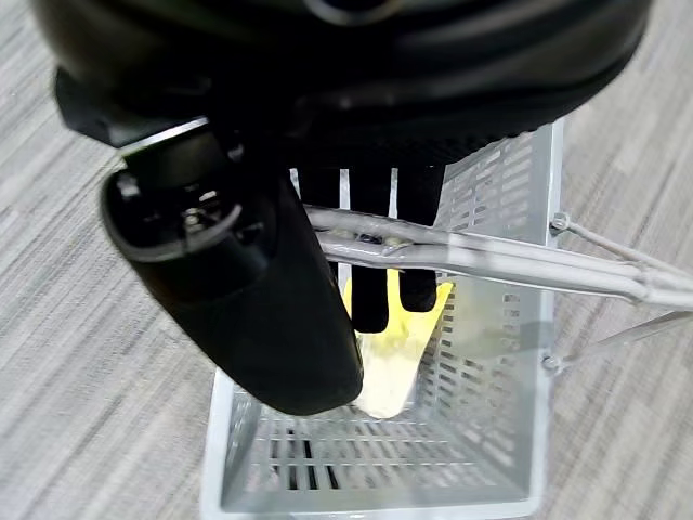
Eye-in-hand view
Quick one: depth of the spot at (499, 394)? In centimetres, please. 26.6 centimeters
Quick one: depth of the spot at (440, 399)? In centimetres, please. 33.8 centimeters
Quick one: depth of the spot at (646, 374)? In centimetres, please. 59.7 centimeters
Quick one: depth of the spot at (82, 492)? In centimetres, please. 54.7 centimeters
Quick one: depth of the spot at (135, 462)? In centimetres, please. 55.9 centimeters
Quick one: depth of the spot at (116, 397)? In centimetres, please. 58.6 centimeters
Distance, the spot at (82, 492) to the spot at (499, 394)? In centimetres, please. 69.3 centimeters
